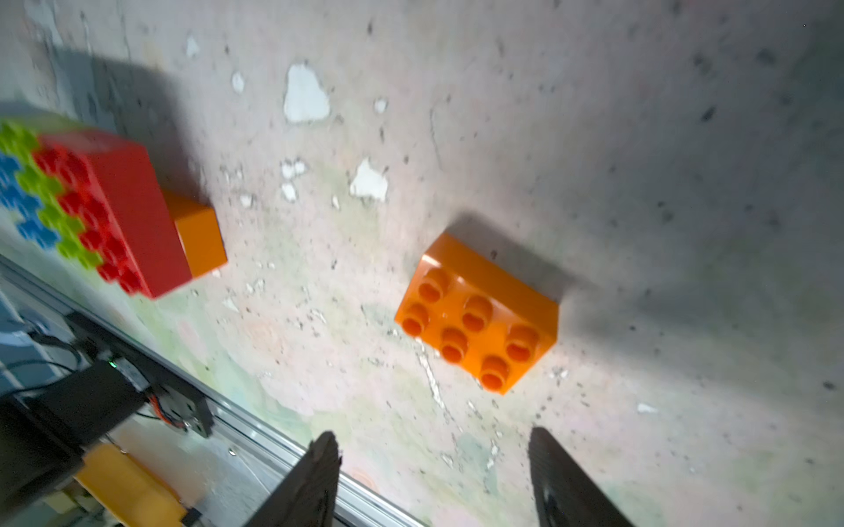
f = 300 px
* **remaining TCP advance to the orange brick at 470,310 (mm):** 13
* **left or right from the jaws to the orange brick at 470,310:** right
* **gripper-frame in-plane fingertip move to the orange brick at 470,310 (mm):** right: 13 and up: 38
